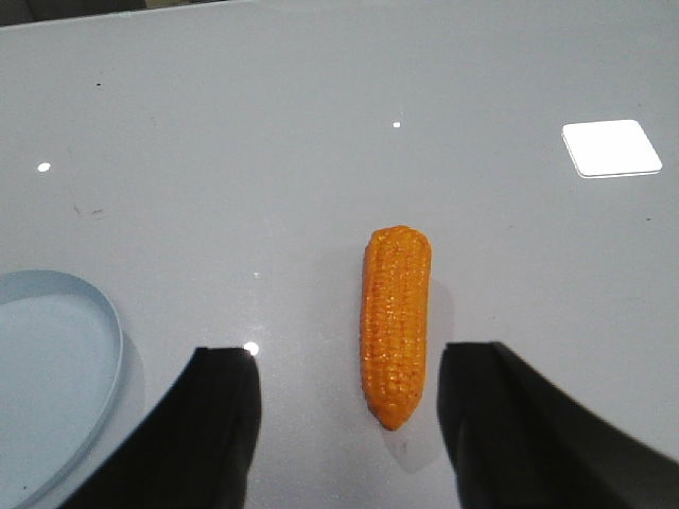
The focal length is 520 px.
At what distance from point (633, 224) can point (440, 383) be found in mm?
347

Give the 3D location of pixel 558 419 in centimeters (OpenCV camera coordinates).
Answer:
(3.5, 2.8, 8.3)

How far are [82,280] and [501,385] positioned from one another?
360 mm

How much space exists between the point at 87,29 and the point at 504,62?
53.9cm

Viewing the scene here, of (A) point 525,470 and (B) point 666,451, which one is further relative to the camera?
(B) point 666,451

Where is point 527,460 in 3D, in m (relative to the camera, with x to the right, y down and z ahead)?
(0.029, 0.034, 0.081)

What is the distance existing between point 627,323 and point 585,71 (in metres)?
0.30

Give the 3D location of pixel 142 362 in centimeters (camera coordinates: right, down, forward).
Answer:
(-13.2, 8.2, 35.8)

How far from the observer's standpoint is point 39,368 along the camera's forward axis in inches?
14.19

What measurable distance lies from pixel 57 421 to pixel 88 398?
21 mm

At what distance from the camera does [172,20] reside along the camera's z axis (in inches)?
27.37

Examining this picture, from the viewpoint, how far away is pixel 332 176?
46.3cm

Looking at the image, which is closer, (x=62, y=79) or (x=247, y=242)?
(x=247, y=242)

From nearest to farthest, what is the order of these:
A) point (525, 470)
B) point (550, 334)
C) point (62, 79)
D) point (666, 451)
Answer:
point (525, 470) → point (666, 451) → point (550, 334) → point (62, 79)

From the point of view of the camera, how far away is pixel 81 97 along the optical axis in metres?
0.59

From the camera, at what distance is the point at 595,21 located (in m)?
0.59

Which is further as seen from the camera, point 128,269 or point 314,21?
point 314,21

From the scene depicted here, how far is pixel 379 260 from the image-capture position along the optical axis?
0.34 m

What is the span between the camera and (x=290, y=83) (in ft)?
1.86

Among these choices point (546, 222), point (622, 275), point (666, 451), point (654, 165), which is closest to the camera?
point (666, 451)

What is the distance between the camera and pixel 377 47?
600mm

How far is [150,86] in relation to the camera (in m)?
0.59

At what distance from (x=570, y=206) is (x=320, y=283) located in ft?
0.67
